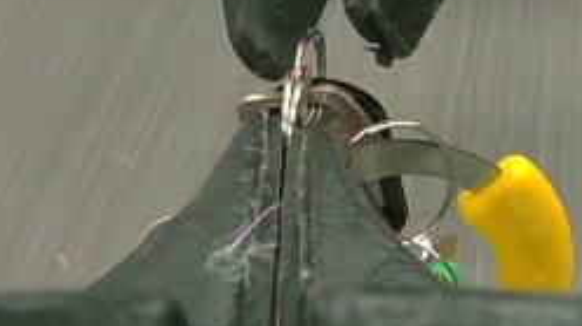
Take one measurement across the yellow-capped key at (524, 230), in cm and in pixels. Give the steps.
Actual size: about 1.5 cm
Opposite edges: (494, 246), (564, 209)
Size in the image = sqrt((564 - 494)^2 + (246 - 209)^2) = 79 px
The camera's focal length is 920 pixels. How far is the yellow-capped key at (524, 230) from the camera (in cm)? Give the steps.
Distance = focal length * actual size / size in the image = 920 * 1.5 / 79 = 17.5 cm
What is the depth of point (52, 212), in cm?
66.0
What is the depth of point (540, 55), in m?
0.70
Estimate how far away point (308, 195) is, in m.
0.11
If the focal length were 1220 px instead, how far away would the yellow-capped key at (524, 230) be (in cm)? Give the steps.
Distance = focal length * actual size / size in the image = 1220 * 1.5 / 79 = 23.2 cm
